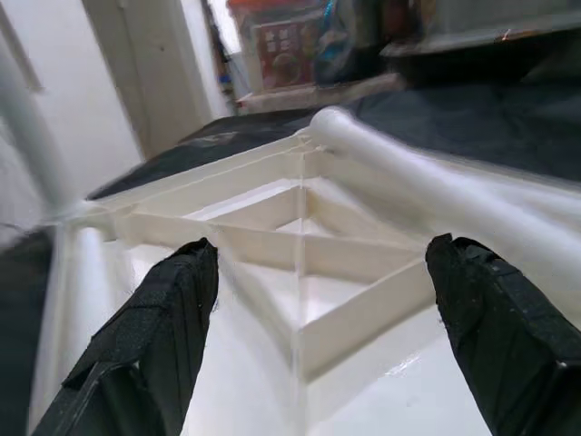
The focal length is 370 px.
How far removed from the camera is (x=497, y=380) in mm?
72

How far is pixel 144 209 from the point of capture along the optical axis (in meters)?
0.356

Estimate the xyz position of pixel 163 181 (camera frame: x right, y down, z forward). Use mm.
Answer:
(-136, -35, 393)

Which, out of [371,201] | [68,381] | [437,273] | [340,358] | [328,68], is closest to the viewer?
[68,381]

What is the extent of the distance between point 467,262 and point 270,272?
0.173 m

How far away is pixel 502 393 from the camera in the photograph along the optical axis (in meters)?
0.071

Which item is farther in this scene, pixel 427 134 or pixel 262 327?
pixel 427 134

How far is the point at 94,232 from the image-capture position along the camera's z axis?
32.7cm

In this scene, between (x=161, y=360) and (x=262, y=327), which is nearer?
(x=161, y=360)

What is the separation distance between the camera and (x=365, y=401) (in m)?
0.147

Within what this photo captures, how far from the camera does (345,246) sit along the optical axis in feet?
0.757

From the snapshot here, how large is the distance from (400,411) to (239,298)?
112 millimetres

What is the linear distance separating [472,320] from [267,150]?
0.335m

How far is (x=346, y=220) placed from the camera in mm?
285

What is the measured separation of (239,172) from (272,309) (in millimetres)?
218

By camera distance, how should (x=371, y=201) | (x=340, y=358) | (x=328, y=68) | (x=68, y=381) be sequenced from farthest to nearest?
(x=328, y=68)
(x=371, y=201)
(x=340, y=358)
(x=68, y=381)

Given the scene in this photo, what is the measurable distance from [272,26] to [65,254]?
0.937 m

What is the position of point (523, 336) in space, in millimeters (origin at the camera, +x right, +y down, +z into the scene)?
(41, 22, 65)

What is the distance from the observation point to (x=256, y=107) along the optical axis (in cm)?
111.0

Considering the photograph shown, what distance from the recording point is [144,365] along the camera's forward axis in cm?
6.1

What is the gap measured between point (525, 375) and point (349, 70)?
1.076m

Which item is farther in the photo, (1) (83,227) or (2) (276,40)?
(2) (276,40)

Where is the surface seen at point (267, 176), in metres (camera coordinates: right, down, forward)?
(-0.025, -0.040, 0.394)
